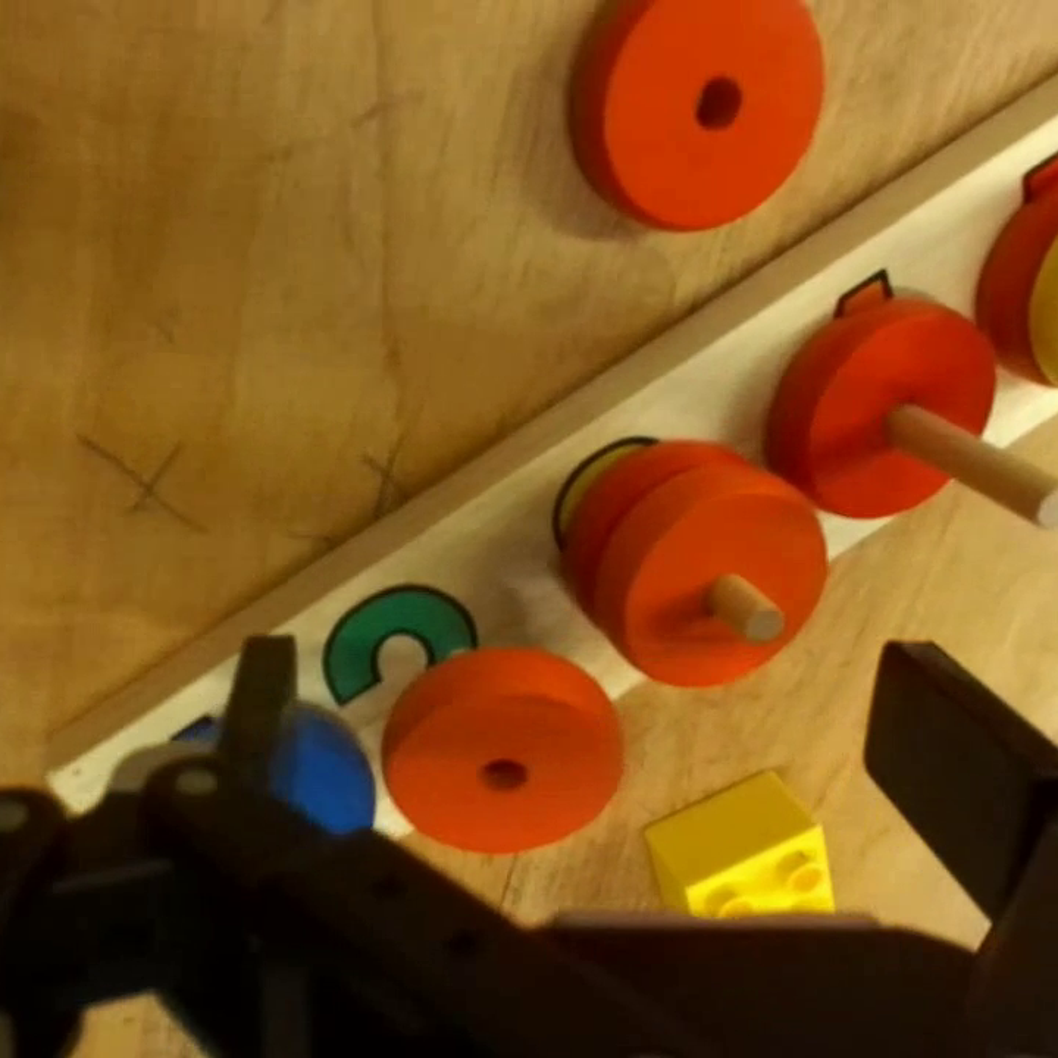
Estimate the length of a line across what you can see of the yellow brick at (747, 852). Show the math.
True size: about 3.5 cm
Edge pixels: (653, 873), (822, 836)
Apparent size = sqrt((822 - 653)^2 + (873 - 836)^2) = 173 px
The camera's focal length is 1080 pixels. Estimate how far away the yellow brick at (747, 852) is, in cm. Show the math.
Depth = focal length * true size / apparent size = 1080 * 3.5 / 173 = 21.8 cm
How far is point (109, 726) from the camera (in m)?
0.178
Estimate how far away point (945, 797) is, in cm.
14.0
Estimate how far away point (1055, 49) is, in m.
0.176
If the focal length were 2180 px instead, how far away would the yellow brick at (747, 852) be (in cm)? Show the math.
Depth = focal length * true size / apparent size = 2180 * 3.5 / 173 = 44.1 cm
